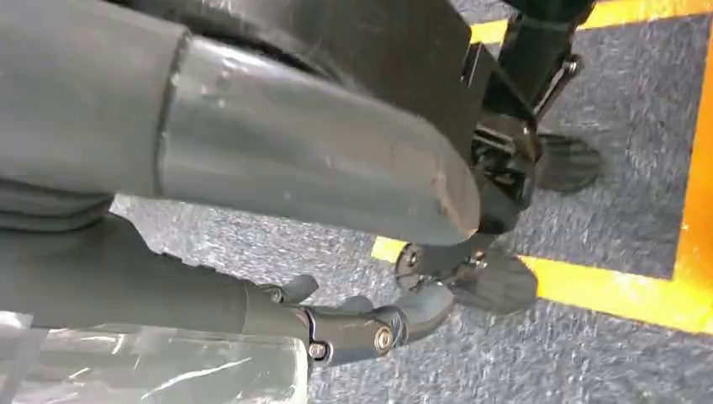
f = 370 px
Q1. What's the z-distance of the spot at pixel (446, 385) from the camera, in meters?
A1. Somewhere near 0.611 meters.

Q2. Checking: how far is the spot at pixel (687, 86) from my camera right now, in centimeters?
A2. 61.4 centimeters, roughly.

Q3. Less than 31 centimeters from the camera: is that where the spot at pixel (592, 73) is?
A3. Nope.

